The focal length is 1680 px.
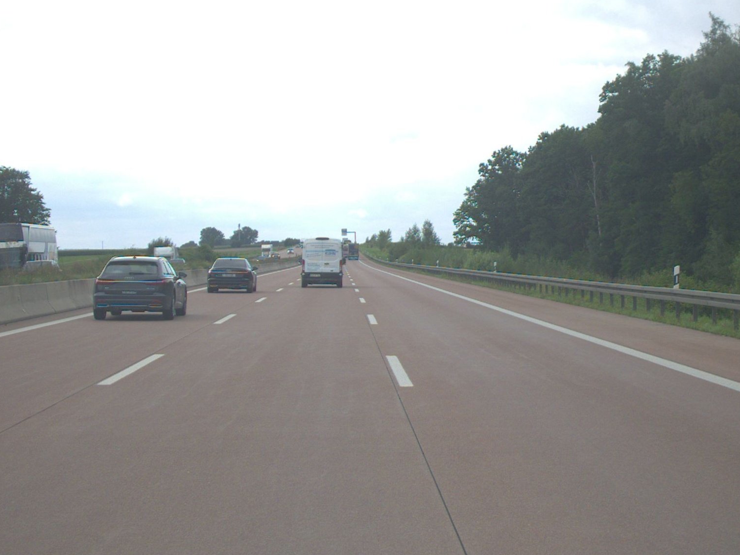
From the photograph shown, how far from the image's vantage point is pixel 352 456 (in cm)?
1276

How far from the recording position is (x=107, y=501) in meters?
10.5

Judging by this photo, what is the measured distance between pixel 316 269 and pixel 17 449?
66.7m

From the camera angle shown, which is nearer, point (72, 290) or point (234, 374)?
point (234, 374)

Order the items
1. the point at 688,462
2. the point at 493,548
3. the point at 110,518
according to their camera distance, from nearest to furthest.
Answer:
the point at 493,548, the point at 110,518, the point at 688,462

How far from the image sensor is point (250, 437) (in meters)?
14.1

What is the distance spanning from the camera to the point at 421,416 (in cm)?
1602

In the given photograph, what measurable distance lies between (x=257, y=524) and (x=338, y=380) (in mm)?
10895

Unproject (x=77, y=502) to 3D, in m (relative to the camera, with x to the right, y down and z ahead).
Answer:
(-1.79, 1.37, 10.30)

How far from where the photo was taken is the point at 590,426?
14.9 metres

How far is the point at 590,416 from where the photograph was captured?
16.1 metres

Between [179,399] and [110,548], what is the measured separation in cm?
890

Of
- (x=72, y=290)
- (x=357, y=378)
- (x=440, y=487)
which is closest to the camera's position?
(x=440, y=487)

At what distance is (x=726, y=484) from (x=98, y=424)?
20.3 ft

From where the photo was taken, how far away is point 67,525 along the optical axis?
9.51 meters

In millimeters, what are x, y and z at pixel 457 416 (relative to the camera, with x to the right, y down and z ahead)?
(840, 1320, 16058)

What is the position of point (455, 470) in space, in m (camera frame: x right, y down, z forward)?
(0.61, 1.37, 12.04)

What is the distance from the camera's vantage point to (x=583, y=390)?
19.1m

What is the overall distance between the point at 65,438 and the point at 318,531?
5026 mm

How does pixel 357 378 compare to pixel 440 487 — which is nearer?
pixel 440 487

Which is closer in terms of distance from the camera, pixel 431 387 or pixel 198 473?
pixel 198 473

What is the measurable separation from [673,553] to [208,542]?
245cm

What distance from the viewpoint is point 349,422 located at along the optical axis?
602 inches
